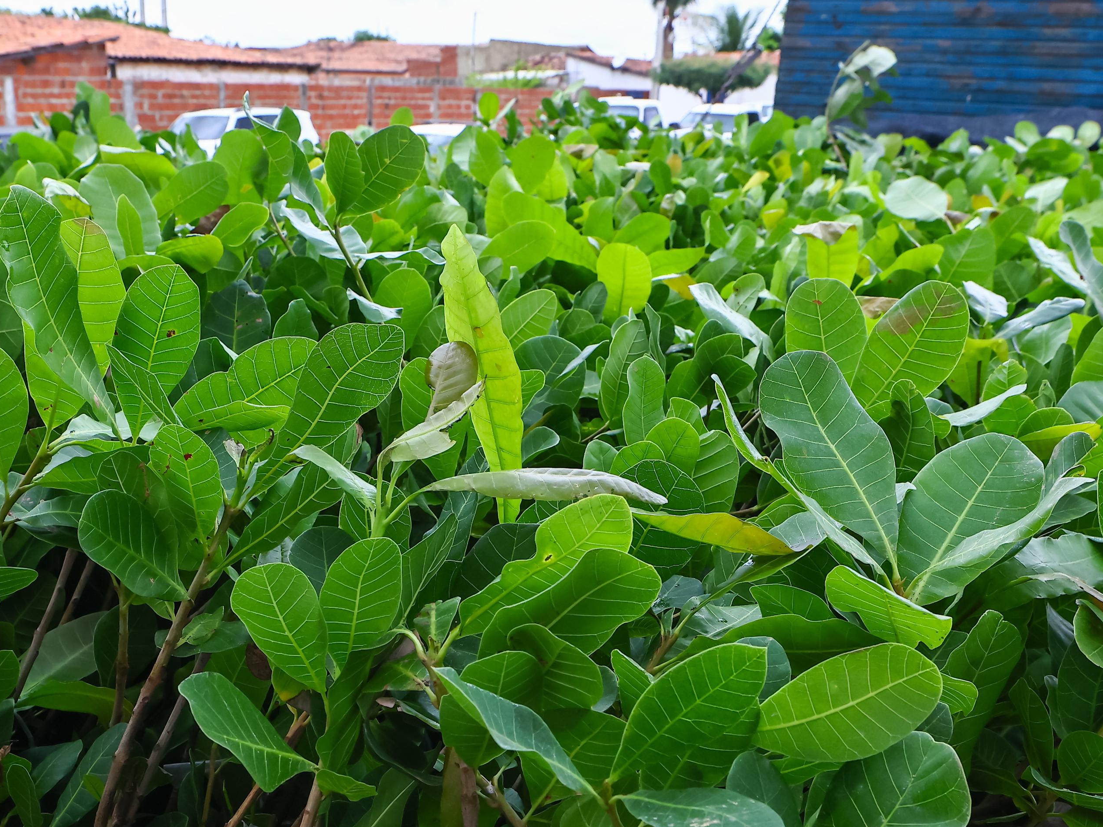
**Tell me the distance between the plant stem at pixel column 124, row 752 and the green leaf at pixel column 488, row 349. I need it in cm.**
28.9

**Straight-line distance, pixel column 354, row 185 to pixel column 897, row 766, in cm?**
64.4

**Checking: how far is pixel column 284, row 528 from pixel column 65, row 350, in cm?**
13.9

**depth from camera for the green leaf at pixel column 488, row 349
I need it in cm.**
62.8

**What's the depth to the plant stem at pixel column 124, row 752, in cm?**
73.0

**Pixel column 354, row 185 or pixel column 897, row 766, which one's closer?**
pixel column 897, row 766

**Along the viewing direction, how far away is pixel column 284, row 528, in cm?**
68.9

